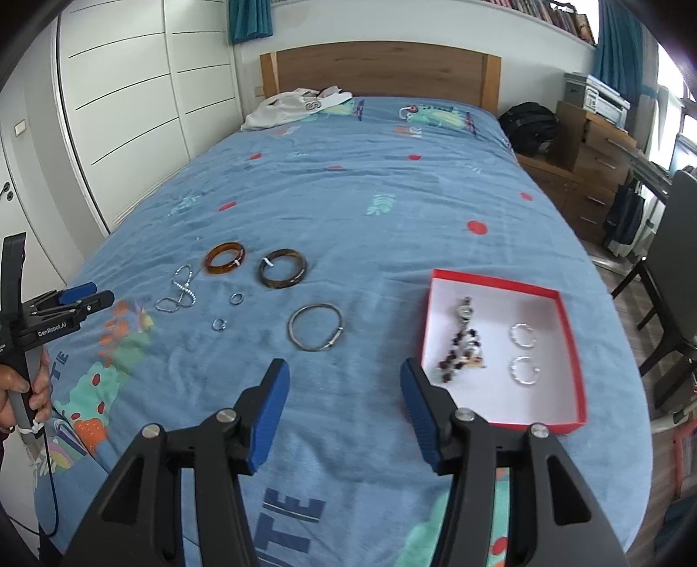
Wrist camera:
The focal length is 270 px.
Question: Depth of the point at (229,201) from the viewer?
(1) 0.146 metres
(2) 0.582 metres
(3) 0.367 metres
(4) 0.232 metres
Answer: 2

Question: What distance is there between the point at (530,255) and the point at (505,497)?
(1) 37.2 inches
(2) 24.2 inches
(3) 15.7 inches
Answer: 3

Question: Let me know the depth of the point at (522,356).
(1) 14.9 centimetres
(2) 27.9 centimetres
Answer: 2

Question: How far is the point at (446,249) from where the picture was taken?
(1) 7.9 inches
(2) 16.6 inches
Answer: 2

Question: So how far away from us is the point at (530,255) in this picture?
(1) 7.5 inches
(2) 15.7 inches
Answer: 2

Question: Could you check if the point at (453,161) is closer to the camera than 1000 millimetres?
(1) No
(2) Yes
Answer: 2

